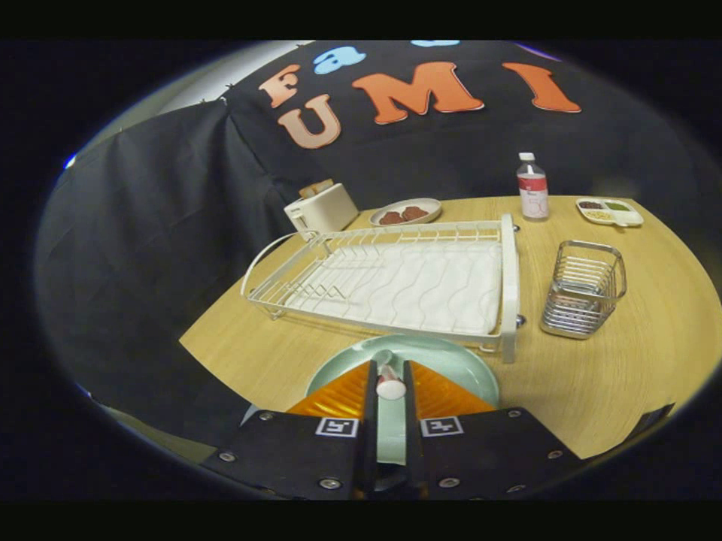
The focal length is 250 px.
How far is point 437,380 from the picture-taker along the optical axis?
107 mm

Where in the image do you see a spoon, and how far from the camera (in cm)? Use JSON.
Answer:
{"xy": [389, 387], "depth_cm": 10.6}

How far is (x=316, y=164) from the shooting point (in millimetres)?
861

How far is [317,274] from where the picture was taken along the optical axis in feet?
1.754

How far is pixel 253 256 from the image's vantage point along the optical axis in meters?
1.057

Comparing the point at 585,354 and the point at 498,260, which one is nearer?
the point at 585,354

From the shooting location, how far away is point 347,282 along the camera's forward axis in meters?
0.469

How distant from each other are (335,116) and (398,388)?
895mm

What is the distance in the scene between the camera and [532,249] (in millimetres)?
360

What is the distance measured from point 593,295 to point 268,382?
1.415 ft

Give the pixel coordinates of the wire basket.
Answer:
(583,289)

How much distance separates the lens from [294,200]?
40.61 inches

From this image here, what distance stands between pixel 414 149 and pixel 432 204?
217 millimetres

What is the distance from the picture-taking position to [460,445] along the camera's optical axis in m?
0.051

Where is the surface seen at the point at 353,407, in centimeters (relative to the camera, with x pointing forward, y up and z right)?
(8.7, -6.5, -0.4)

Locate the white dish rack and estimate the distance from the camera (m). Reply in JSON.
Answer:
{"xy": [405, 282], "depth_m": 0.407}

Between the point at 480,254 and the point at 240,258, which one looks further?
the point at 240,258

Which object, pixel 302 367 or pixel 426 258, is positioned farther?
pixel 426 258

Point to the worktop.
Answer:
[617, 376]

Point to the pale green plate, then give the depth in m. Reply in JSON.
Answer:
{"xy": [455, 360], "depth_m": 0.239}

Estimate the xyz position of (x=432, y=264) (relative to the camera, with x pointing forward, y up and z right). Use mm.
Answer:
(418, 13, 125)

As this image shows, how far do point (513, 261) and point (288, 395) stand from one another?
333mm
